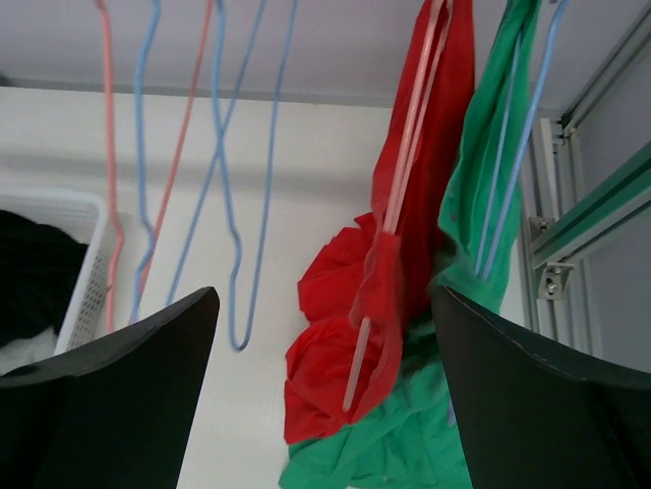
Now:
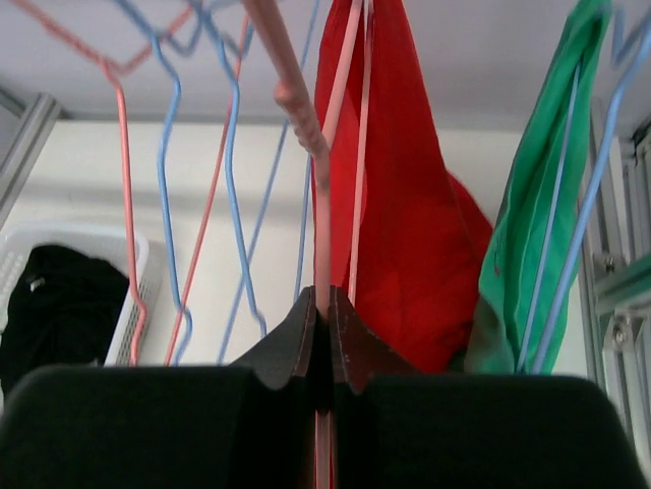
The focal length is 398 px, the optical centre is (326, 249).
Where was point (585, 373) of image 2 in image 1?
[522, 320]
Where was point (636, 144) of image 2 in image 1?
[563, 127]
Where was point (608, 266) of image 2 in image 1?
[542, 227]
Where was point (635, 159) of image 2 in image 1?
[562, 139]
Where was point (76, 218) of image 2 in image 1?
[20, 187]
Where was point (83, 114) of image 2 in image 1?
[27, 82]
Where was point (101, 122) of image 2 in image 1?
[47, 89]
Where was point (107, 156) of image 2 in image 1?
[54, 124]
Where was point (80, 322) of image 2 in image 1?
[33, 286]
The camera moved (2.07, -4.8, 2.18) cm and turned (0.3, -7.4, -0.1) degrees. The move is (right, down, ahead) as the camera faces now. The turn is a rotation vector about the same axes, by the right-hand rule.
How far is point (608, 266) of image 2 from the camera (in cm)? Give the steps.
In image 1: (542, 227)
Lens distortion: small
With the camera's turn undone = (542, 227) rotated by (-0.3, 7.4, 0.1) degrees = (614, 228)
Shift in y = 228 - 266 = -38 px
Pixels from centre = 228 - 249 = -21 px
Depth = (focal length * move down - pixels from centre * move ahead) / shift = (398 * (-4.8) - (-21) * 2.18) / (-38) = (-1910.4 - (-45.78)) / (-38) = -1864.62 / (-38) = 49.1 cm
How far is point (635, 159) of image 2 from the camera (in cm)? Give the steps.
In image 1: (562, 139)
Lens distortion: small
With the camera's turn undone = (562, 139) rotated by (-0.3, 7.4, 0.1) degrees = (637, 132)
Shift in y = 132 - 159 = -27 px
Pixels from centre = 132 - 249 = -117 px
Depth = (focal length * move down - pixels from centre * move ahead) / shift = (398 * (-4.8) - (-117) * 2.18) / (-27) = (-1910.4 - (-255.06)) / (-27) = -1655.34 / (-27) = 61.3 cm
